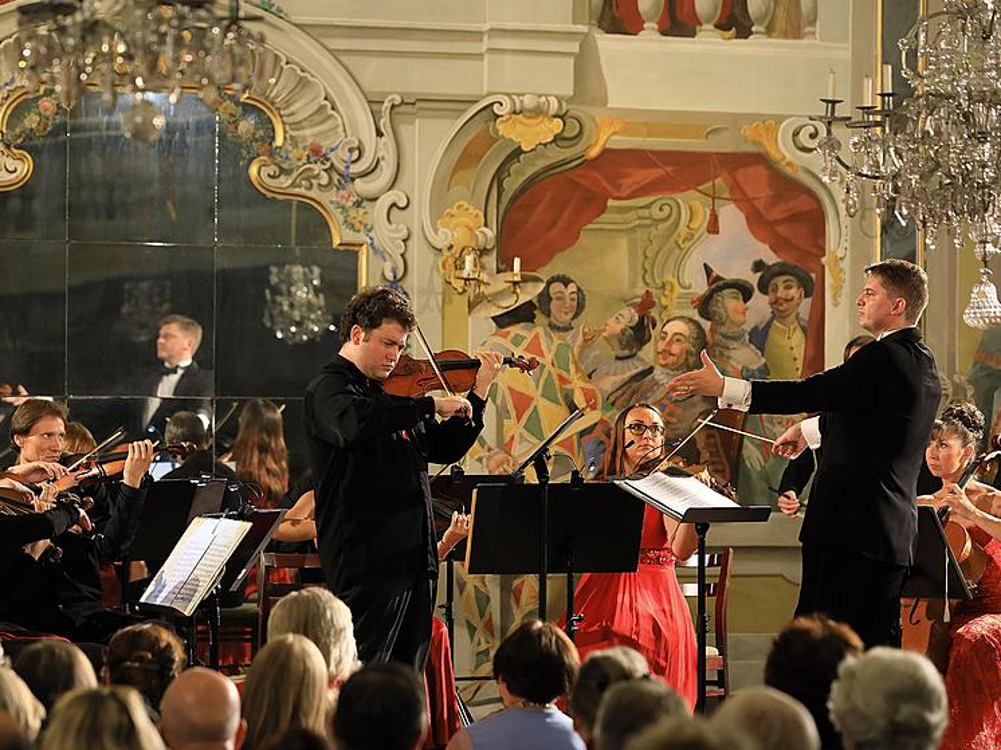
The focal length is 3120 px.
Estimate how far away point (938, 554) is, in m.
11.16
